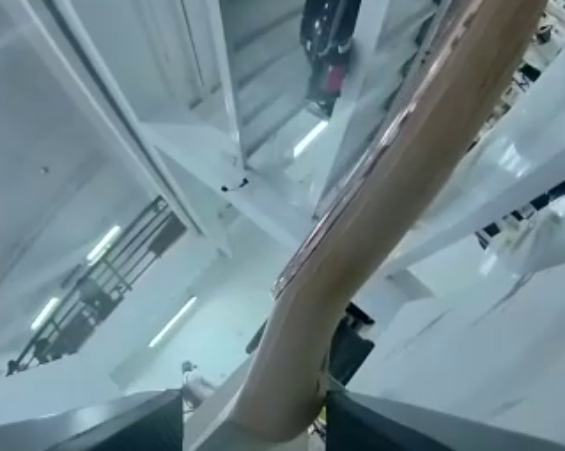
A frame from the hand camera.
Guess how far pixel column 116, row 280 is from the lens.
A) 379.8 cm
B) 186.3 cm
A)
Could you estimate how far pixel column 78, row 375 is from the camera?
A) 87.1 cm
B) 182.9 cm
B)
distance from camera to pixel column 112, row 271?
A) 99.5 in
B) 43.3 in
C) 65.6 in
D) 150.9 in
D)
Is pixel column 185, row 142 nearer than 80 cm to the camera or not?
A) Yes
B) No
B)
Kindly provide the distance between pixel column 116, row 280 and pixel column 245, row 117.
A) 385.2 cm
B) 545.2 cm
A)
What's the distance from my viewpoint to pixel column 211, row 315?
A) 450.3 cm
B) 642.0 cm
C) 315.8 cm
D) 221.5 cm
A)
